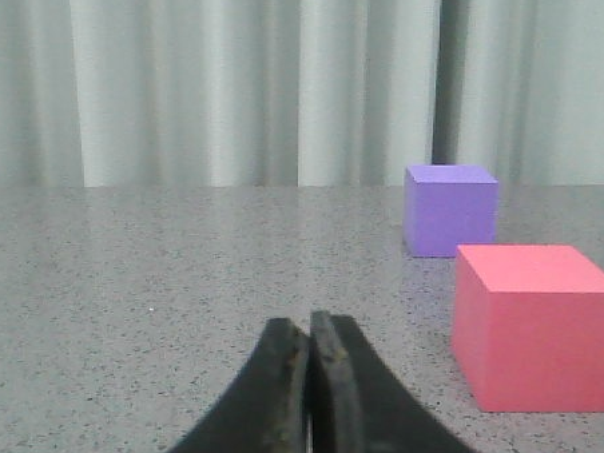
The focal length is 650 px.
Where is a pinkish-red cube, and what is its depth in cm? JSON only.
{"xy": [536, 325], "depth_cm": 29.0}
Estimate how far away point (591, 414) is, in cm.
30.1
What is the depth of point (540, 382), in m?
0.299
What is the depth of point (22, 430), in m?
0.287
